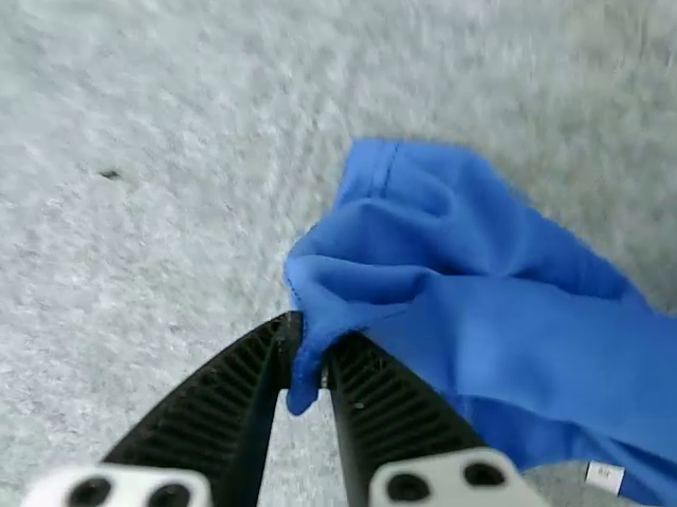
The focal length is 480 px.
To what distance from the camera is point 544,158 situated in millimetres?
193

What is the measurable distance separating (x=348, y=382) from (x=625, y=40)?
173 mm

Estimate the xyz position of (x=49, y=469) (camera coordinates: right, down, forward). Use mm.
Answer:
(-137, 110, 238)

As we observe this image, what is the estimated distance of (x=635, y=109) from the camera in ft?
0.617

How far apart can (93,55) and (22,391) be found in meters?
0.157

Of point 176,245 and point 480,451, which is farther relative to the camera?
point 176,245

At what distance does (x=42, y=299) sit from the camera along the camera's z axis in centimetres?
21.5

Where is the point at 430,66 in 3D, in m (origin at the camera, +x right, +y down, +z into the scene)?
(0.040, -0.070, 0.186)

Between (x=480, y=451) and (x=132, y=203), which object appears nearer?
(x=480, y=451)

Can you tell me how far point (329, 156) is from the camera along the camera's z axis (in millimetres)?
195

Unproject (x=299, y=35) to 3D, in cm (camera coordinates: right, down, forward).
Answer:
(-1.0, -8.1, 18.4)

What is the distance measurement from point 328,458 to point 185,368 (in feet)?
0.261

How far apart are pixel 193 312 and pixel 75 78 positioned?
0.347 feet

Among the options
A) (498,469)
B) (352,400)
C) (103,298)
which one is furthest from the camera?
(103,298)

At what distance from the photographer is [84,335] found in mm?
218

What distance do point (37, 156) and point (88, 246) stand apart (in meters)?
0.042

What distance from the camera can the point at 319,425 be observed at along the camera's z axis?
22.3cm

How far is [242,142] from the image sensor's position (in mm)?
195

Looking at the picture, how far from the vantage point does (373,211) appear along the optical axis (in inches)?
6.98

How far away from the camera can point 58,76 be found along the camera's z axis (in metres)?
0.191

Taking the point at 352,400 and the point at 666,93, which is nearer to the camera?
the point at 352,400

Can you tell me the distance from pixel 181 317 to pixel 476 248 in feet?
0.423

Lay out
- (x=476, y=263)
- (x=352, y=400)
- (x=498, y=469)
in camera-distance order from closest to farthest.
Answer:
(x=498, y=469)
(x=352, y=400)
(x=476, y=263)
